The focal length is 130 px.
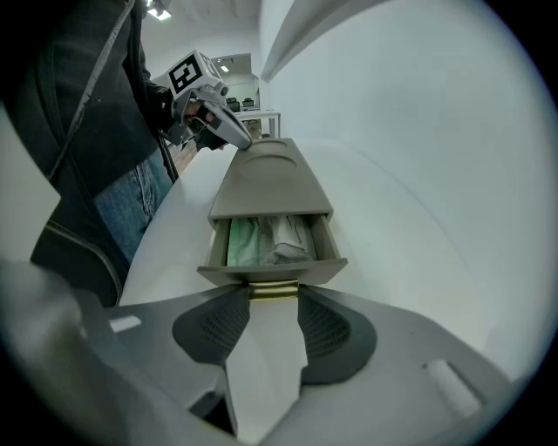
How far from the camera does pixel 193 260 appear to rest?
0.520ft

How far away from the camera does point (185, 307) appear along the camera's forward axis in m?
0.055

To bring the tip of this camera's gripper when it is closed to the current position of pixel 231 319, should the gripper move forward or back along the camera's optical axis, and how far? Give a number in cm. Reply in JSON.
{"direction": "back", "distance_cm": 3.2}

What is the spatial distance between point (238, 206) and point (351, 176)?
0.300 m

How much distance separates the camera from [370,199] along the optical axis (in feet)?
0.774

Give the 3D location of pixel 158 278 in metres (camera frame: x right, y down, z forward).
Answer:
(-0.165, 0.084, 0.139)

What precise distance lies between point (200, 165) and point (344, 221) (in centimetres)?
41.6

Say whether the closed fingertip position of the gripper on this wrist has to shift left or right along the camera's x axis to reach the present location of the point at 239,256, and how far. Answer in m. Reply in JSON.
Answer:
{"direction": "left", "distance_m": 0.029}

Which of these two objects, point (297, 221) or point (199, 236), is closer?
point (297, 221)

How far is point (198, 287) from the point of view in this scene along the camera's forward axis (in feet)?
0.445

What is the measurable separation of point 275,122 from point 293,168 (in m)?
2.077

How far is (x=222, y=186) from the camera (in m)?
0.147

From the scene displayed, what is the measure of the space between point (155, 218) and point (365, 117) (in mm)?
675

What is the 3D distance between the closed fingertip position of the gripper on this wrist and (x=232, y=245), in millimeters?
53

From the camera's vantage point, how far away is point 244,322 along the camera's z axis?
0.093 m

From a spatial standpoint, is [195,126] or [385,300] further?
[195,126]

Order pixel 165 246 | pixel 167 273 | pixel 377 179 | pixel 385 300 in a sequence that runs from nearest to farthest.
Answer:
pixel 385 300, pixel 167 273, pixel 165 246, pixel 377 179

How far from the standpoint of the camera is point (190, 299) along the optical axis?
0.064 metres

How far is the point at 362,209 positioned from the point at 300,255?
17.2cm

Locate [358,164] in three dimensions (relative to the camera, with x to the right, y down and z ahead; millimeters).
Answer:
(253, -167, 345)

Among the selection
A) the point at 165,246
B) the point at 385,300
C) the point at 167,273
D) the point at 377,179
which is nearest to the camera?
the point at 385,300

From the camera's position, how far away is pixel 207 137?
216 mm

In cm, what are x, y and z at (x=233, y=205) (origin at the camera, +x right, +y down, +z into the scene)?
(-4.2, -1.4, 12.5)

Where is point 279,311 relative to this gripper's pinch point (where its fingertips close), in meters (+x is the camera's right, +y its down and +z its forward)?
(0.011, 0.045, 0.016)

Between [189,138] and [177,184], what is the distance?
14.8cm

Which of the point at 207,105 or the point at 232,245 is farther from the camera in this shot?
the point at 207,105

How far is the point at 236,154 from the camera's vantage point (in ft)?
0.701
